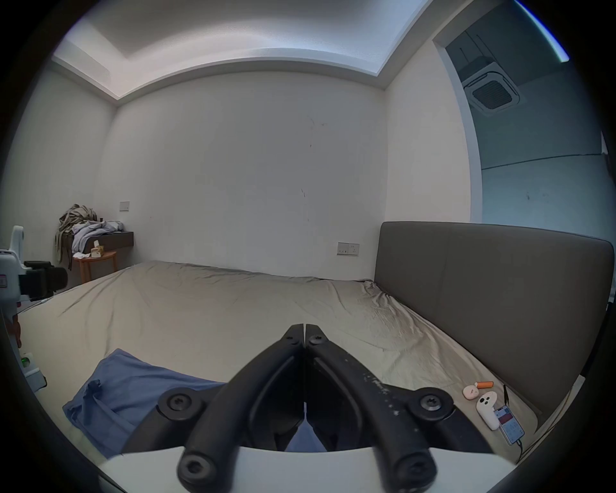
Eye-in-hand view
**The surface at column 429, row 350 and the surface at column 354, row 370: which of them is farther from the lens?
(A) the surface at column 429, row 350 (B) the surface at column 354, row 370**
A

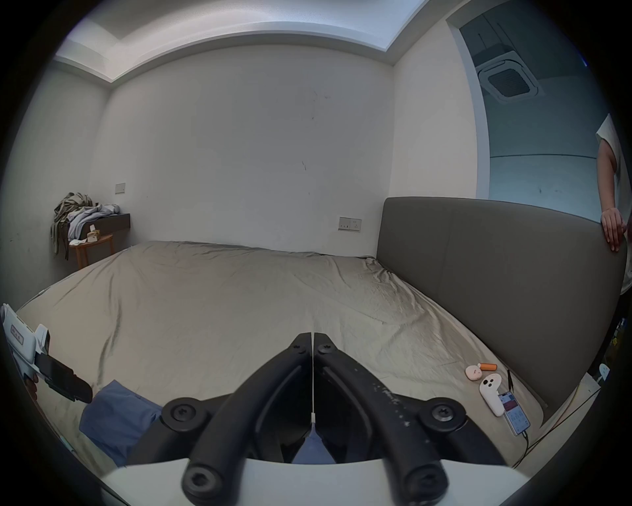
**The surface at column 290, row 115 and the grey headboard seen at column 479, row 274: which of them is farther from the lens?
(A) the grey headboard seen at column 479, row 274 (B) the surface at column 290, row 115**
B

